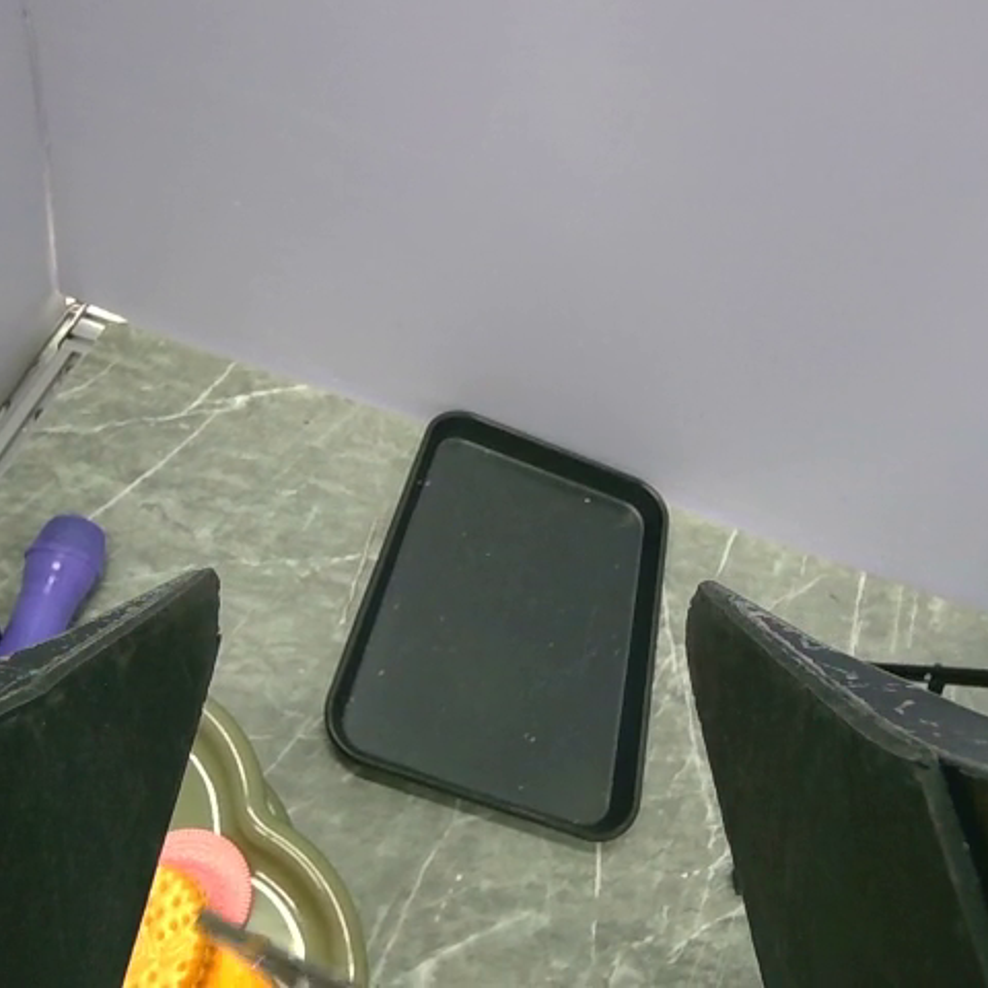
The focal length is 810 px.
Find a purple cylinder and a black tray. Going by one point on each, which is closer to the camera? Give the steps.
Purple cylinder: at (66, 554), depth ≈ 54.3 cm
Black tray: at (492, 684), depth ≈ 63.3 cm
Compare the depths: 54.3 < 63.3
Closer to the camera: purple cylinder
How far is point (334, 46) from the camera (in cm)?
52.8
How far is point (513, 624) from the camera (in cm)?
66.9
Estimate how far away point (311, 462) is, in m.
0.700
